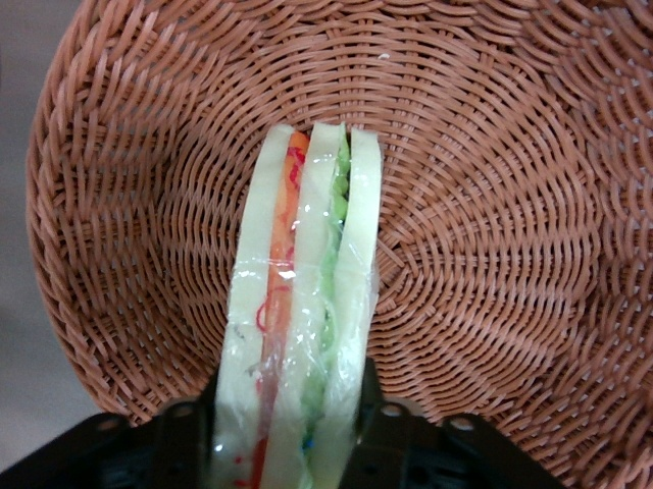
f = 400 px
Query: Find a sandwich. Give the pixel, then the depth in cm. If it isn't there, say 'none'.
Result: (306, 306), 12.5 cm
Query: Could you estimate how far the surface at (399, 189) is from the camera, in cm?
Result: ~18.4 cm
